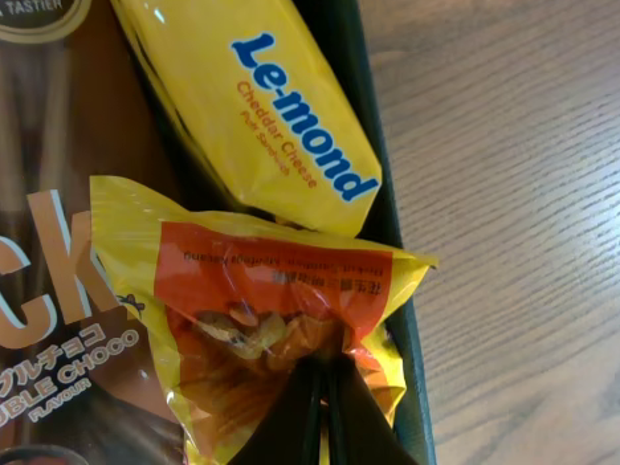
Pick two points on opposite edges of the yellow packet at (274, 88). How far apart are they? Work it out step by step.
Actual span ≈ 4.2 cm
Opposite edges: (183, 140), (325, 60)
Span in pixels = √((325 - 183)² + (140 - 60)²) = 163 px
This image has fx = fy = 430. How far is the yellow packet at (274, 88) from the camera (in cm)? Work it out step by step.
Depth = focal length · actual span / span in pixels = 430 · 4.2 / 163 = 11.1 cm
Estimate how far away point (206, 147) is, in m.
0.108
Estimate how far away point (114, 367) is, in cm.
15.0
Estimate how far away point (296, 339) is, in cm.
9.7
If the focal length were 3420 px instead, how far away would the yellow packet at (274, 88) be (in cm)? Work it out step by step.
Depth = focal length · actual span / span in pixels = 3420 · 4.2 / 163 = 88.1 cm
